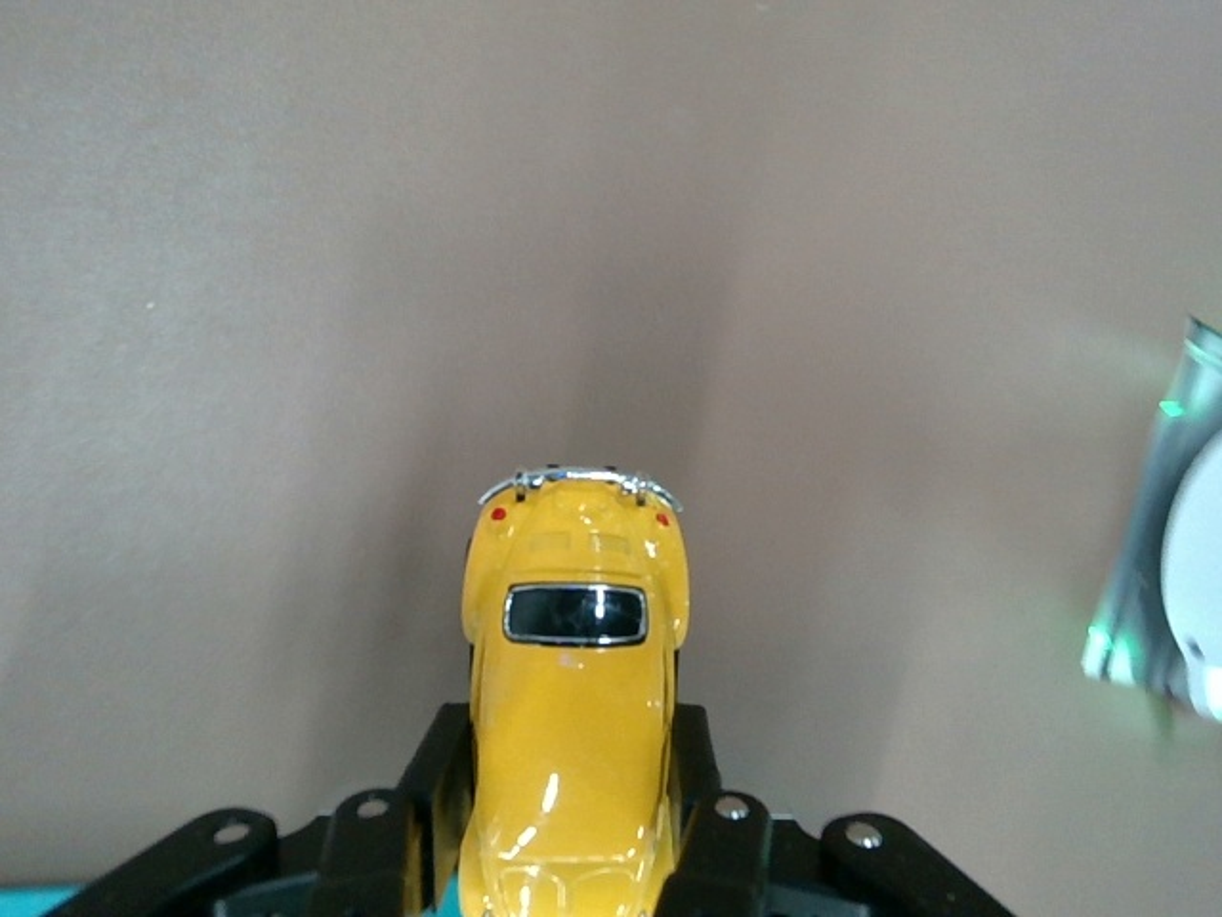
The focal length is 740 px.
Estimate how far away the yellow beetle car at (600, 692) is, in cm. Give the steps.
True size ≈ 4.0 cm
Edges: (473, 691), (675, 693)
Size in pixels = √((675 − 473)² + (693 − 691)²) = 202 px
Distance from the camera = focal length × true size ÷ size in pixels = 740 × 4.0 ÷ 202 = 14.7 cm
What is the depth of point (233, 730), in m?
0.244
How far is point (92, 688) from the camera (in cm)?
22.9
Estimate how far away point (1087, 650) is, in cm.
38.0
